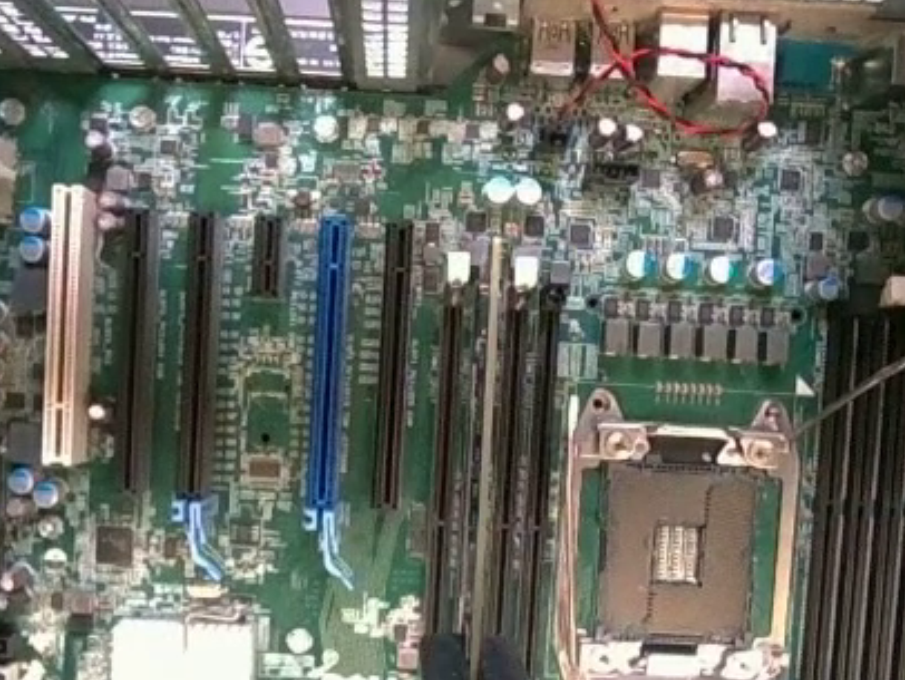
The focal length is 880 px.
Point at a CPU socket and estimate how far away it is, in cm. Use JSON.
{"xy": [678, 547], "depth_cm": 28.3}
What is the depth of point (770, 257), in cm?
28.0
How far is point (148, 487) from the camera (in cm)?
27.5
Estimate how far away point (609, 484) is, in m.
0.281
